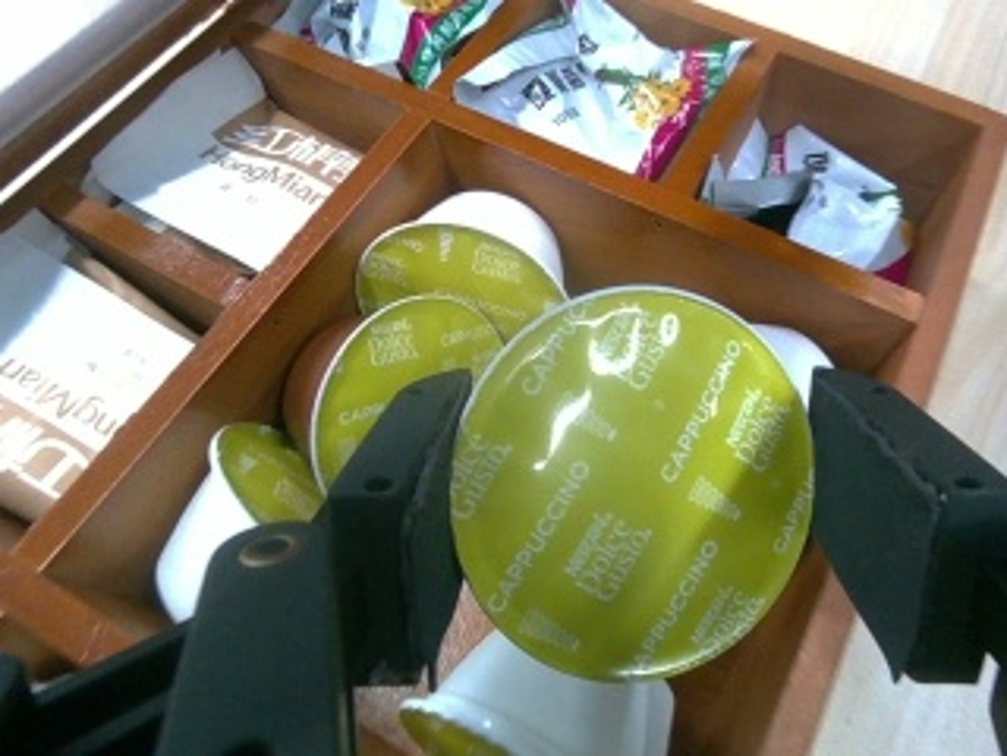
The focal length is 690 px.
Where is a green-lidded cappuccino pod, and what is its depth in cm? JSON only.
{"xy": [634, 477], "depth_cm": 8.3}
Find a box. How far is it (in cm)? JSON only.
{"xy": [58, 606], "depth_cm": 11.4}
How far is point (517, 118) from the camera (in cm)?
17.1
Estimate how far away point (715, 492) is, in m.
0.086
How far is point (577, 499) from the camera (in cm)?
8.2
